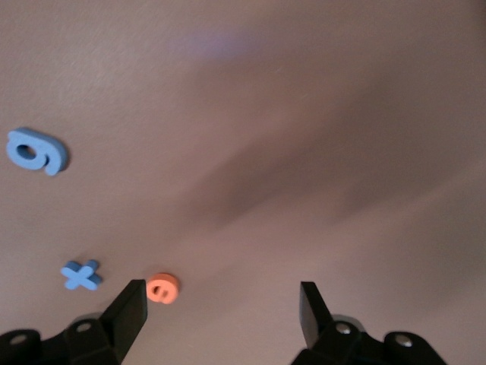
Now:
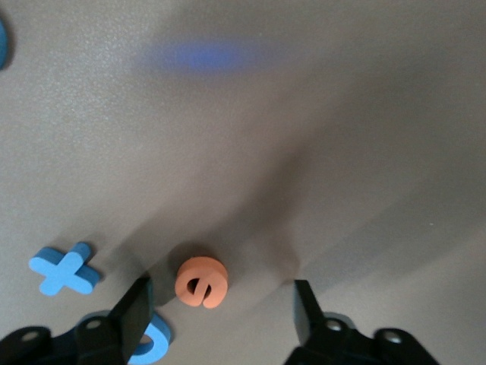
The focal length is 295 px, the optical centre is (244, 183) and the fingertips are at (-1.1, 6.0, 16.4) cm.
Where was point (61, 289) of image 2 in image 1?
[77, 286]
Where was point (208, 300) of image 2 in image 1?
[165, 299]
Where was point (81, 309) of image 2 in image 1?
[88, 299]
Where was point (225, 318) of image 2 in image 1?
[176, 310]
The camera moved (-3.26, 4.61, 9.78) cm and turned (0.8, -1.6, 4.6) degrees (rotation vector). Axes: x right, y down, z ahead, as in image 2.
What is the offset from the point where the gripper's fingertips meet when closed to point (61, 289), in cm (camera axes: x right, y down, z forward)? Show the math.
Match in image 1: (77, 286)
Lens distortion: small
Corrected for the turn = (77, 286) rotated by (-0.8, 1.6, -4.6) degrees = (96, 302)
Shift in x = 96 - 61 = 35 px
Pixels from centre = 96 - 244 = -148 px
Depth = (focal length * move right - pixels from centre * move ahead) / shift = (295 * (-3.26) - (-148) * 9.78) / 35 = (-961.7 - (-1447.44)) / 35 = 485.74 / 35 = 13.9 cm
Right of the camera = (x - centre x) * depth / focal length = (61 - 244) * 13.9 / 295 = -8.6 cm
Down from the camera = (y - centre y) * depth / focal length = (289 - 183) * 13.9 / 295 = 5.0 cm
From the fingertips = (right, down, depth) - fingertips = (-8.6, 5.0, 13.9) - (-1.1, 6.0, 16.4) = (-7.5, -1.0, -2.5) cm
Between the fingers? no
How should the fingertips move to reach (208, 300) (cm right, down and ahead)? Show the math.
Match in image 1: (165, 299)
Lens distortion: small
Corrected for the turn = (165, 299) rotated by (-0.8, 1.6, -4.6) degrees = (183, 309)
Shift in x = 183 - 208 = -25 px
Pixels from centre = 183 - 244 = -61 px
Depth = (focal length * move right - pixels from centre * move ahead) / shift = (295 * (-3.26) - (-61) * 9.78) / (-25) = (-961.7 - (-596.58)) / (-25) = -365.12 / (-25) = 14.6 cm
Right of the camera = (x - centre x) * depth / focal length = (208 - 244) * 14.6 / 295 = -1.8 cm
Down from the camera = (y - centre y) * depth / focal length = (300 - 183) * 14.6 / 295 = 5.8 cm
From the fingertips = (right, down, depth) - fingertips = (-1.8, 5.8, 14.6) - (-1.1, 6.0, 16.4) = (-0.7, -0.2, -1.8) cm
Between the fingers? yes
